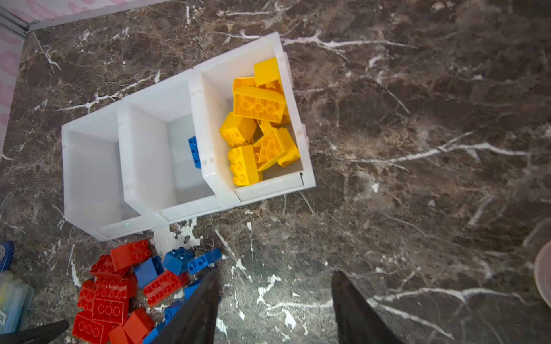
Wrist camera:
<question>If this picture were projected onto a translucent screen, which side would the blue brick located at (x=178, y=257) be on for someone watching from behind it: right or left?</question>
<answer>right</answer>
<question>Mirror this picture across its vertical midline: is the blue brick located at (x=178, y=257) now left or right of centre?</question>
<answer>right</answer>
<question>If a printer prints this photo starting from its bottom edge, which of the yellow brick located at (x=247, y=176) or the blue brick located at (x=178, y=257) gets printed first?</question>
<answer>the blue brick</answer>
